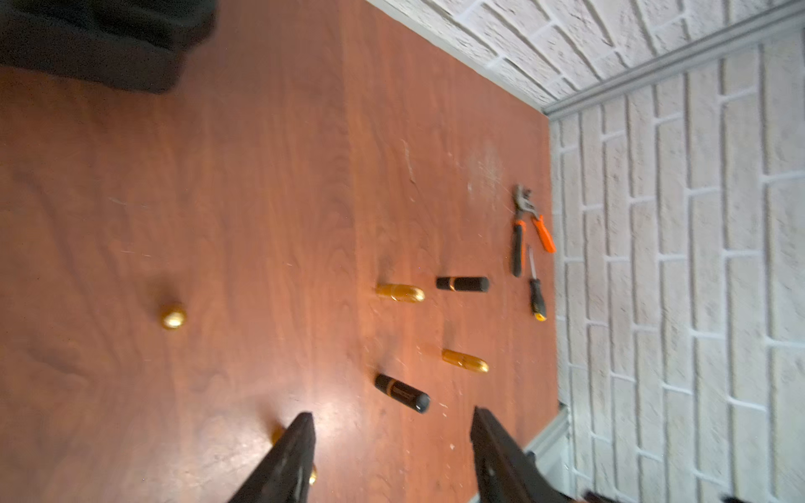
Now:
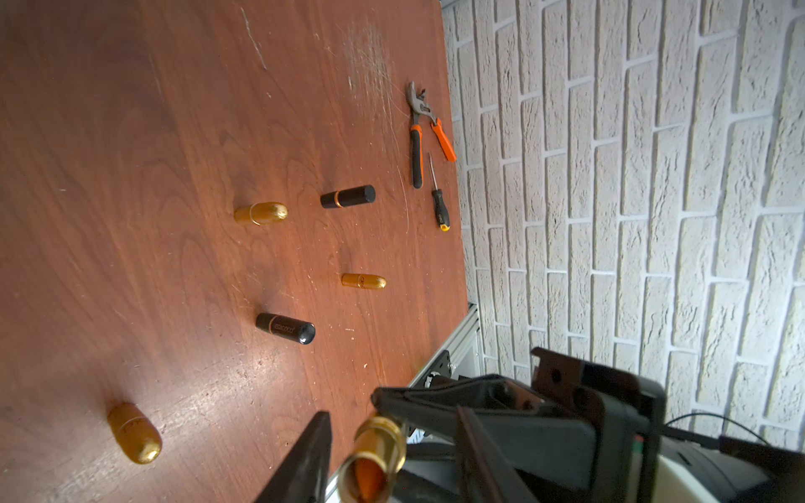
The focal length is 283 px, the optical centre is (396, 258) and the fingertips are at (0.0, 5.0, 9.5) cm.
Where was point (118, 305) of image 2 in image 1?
[297, 348]
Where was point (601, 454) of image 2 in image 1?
out of view
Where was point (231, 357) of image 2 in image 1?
[353, 408]
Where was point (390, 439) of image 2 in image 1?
out of view
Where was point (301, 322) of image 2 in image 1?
[417, 391]
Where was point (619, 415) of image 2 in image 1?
out of view
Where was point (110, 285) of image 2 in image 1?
[296, 333]
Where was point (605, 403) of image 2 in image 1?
out of view
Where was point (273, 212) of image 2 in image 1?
[412, 294]
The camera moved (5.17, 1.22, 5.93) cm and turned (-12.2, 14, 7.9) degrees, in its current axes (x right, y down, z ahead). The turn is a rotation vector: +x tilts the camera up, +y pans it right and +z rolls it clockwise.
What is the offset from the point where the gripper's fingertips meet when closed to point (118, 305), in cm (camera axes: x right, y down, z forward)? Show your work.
Match in image 1: (297, 348)
Lens distortion: small
Without the rotation = (297, 348) rotated by (12.2, -14, -7.9) degrees = (229, 310)
Parallax in x = 229 - 118 = 111 px
Pixels from centre = 229 - 396 = -167 px
Depth = (focal length * move right - pixels from centre * move ahead) / parallax = (283 * 5.17 - (-167) * 5.93) / 111 = (1463.11 - (-990.31)) / 111 = 2453.42 / 111 = 22.1 cm
Right of the camera ≈ -21.8 cm
Down from the camera ≈ 3.4 cm
Offset = (right, down, depth) - fingertips = (-21.8, 3.4, 22.1) - (0.0, 5.0, 9.5) = (-21.8, -1.6, 12.6) cm
Between the fingers? no
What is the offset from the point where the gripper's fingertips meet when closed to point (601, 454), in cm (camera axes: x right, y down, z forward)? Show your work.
Match in image 1: out of view, so can't triangulate
Depth ≈ 11.1 cm
Right of the camera ≈ 8.1 cm
Down from the camera ≈ 7.2 cm
Offset = (right, down, depth) - fingertips = (8.1, 7.2, 11.1) - (0.0, 5.0, 9.5) = (8.1, 2.2, 1.6) cm
Between the fingers? no
